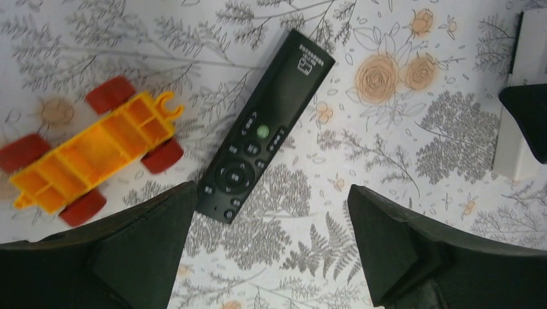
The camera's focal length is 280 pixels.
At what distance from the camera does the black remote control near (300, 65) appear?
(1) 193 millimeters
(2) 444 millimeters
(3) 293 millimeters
1
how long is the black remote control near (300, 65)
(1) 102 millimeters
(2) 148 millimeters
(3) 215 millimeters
2
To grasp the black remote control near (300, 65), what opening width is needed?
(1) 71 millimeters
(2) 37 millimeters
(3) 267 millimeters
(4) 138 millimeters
2
